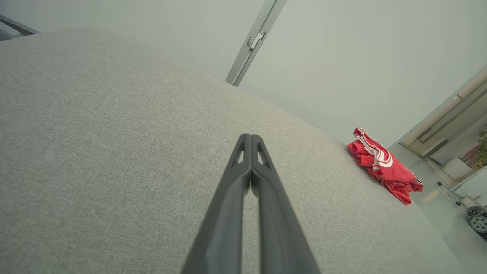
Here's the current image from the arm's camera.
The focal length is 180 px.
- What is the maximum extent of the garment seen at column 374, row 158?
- roughly 20 centimeters
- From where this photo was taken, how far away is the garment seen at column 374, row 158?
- roughly 48 centimeters
